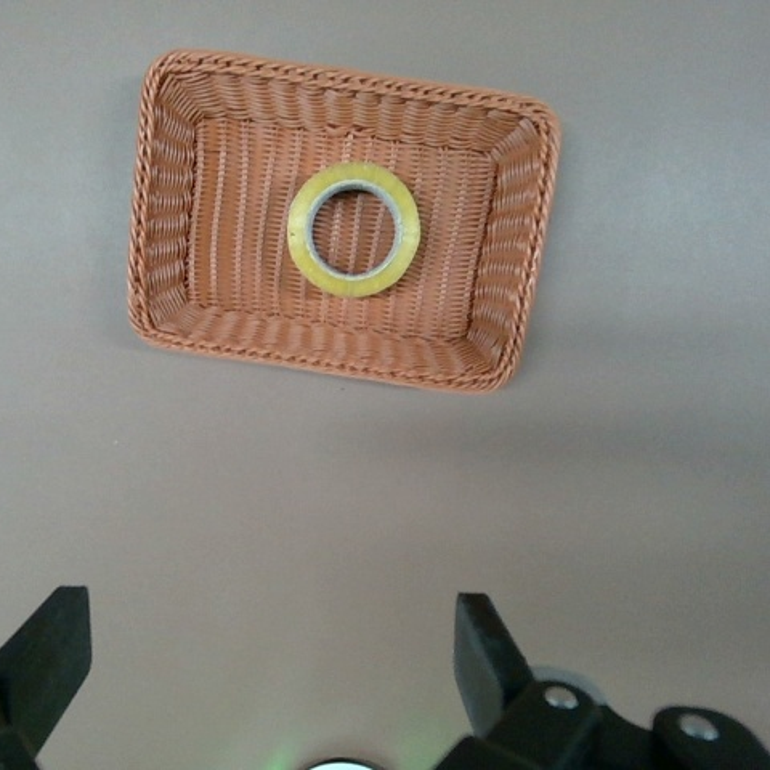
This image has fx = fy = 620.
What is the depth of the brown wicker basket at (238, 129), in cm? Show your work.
Actual span ≈ 34.3 cm
Edges: (135, 193), (539, 250)
Apparent span = √((539 - 135)² + (250 - 193)²) = 408 px
Distance = focal length · actual span / apparent span = 620 · 34.3 / 408 = 52.1 cm
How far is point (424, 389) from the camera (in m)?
0.606
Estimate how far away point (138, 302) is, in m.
0.545
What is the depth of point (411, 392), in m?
0.608
